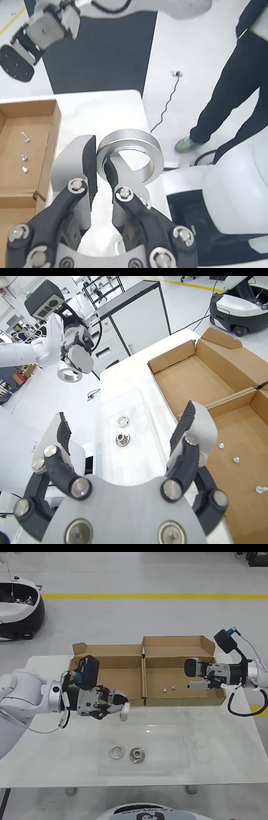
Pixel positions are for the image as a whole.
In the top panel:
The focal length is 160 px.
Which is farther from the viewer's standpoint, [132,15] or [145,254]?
[132,15]

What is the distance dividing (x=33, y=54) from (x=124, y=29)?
3.066ft

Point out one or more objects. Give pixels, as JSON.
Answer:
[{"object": "large metal ring", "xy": [134, 134]}]

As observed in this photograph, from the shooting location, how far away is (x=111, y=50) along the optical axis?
1.123m

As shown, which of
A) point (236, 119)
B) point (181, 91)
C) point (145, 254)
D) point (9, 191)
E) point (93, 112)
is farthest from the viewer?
point (181, 91)

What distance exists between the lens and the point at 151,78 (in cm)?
207.9

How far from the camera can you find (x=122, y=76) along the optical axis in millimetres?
1297

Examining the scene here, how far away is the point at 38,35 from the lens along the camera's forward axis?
9.55 inches

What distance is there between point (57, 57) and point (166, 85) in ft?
4.166

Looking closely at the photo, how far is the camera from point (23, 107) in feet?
1.656

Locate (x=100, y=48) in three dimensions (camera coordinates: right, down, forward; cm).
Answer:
(-22.0, -56.2, 109.7)

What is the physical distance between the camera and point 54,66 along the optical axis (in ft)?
3.720

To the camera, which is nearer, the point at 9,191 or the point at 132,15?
the point at 9,191

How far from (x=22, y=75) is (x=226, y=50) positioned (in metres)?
3.182

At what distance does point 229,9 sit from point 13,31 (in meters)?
4.689

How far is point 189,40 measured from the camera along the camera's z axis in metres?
2.879

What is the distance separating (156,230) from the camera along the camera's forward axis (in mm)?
70

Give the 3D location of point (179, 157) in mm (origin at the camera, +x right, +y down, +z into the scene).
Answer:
(359, 190, 1396)
